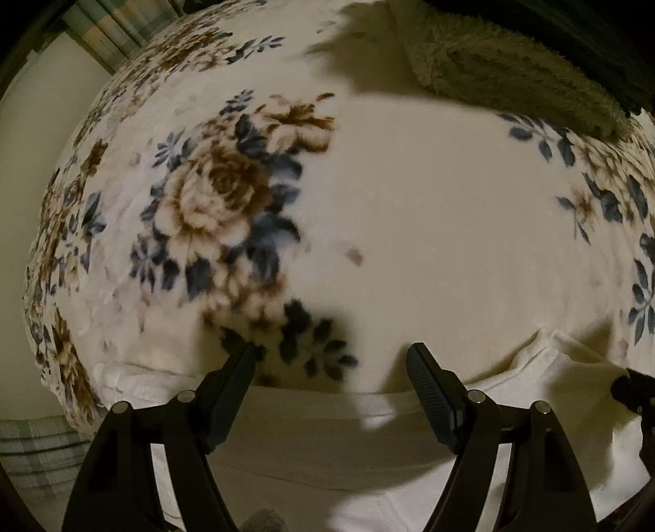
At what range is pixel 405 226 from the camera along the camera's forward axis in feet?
0.476

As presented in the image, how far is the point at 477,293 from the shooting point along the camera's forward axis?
5.09 inches

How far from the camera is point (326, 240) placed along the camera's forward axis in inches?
5.95

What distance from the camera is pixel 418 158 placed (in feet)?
0.501

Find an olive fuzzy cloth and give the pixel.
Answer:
(511, 69)

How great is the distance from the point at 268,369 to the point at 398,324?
81mm

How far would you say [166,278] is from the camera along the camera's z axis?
165 millimetres

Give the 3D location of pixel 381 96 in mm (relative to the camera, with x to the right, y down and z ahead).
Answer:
(44, -156, 171)

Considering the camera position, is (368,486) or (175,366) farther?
(175,366)

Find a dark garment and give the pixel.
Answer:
[573, 24]

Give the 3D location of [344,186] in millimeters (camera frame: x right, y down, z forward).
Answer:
(9, -59, 156)

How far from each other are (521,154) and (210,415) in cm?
25.3

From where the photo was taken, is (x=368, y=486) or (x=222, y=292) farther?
(x=222, y=292)

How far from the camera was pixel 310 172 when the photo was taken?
0.162m

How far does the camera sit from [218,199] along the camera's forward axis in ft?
0.556

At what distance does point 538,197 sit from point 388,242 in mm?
126

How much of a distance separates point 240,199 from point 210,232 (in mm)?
33

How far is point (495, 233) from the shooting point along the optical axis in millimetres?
133

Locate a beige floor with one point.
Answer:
[24, 163]

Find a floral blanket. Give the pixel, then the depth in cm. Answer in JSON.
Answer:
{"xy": [409, 204], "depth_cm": 14.7}
